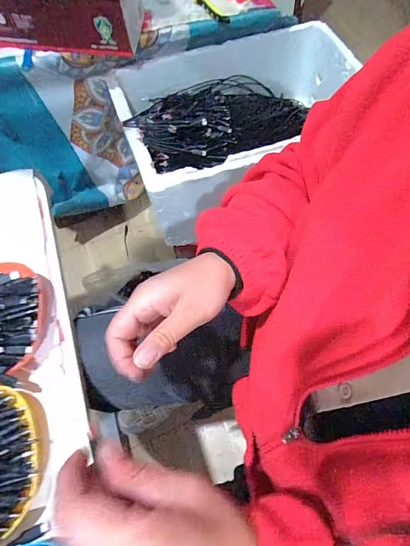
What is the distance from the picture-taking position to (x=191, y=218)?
69.4 centimetres

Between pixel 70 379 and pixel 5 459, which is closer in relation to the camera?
pixel 5 459

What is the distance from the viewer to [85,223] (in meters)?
1.070

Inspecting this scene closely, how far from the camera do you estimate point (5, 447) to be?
0.338 m

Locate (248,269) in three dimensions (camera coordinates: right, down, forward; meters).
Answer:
(0.041, -0.004, 0.304)

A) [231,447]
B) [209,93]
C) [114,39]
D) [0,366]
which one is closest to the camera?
[0,366]

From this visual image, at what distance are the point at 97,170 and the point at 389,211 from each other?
2.733 ft

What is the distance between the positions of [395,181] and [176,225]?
1.711 ft

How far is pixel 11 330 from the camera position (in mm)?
381

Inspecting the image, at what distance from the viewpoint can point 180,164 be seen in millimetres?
620

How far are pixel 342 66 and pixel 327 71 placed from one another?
8.1 centimetres

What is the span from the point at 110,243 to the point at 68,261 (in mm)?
125

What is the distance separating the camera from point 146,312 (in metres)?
0.287

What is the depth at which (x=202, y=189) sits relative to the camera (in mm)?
628

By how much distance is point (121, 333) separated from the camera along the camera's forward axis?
0.289 m

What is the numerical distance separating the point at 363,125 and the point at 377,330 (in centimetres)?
16.4

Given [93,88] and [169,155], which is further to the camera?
[93,88]

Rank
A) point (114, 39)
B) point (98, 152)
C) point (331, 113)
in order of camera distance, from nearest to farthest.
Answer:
point (331, 113), point (114, 39), point (98, 152)

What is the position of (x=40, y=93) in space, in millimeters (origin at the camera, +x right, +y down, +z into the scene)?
(-312, -347, 681)

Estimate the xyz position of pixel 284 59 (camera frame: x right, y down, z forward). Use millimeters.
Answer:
(196, -517, 786)

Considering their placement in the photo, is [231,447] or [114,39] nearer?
[114,39]

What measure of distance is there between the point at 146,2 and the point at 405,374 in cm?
75.9

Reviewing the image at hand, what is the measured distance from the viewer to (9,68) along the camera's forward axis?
0.613 m
